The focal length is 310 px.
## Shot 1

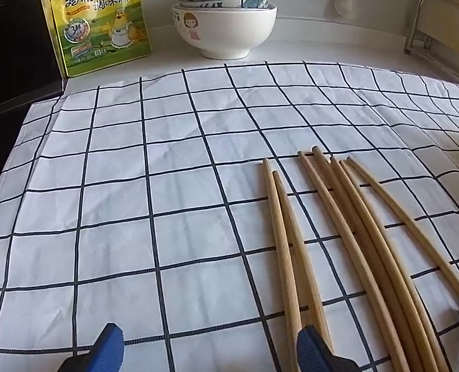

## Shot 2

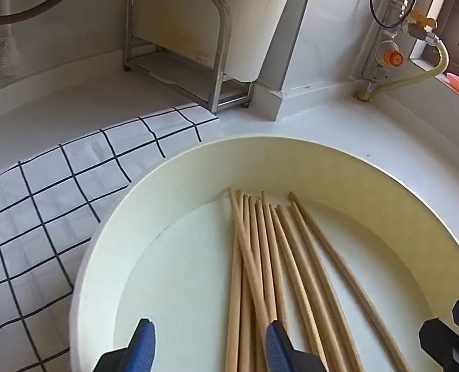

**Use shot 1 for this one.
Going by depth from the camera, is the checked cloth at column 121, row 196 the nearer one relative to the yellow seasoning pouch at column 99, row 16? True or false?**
True.

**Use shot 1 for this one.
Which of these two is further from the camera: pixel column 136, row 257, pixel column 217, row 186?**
Pixel column 217, row 186.

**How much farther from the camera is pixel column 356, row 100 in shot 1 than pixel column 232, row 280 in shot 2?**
4.4 inches.

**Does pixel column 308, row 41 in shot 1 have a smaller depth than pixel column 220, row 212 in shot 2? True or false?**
False.

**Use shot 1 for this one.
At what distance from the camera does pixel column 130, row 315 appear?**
5.3 inches.

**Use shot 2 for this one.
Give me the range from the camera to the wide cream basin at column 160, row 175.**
7.7 inches.

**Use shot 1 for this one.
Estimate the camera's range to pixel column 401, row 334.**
5.1 inches.

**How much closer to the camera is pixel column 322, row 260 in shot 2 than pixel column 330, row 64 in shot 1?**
4.5 inches.

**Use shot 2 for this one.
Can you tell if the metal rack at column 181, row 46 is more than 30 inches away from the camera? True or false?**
False.

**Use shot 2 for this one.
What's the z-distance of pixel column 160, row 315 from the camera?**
7.0 inches.

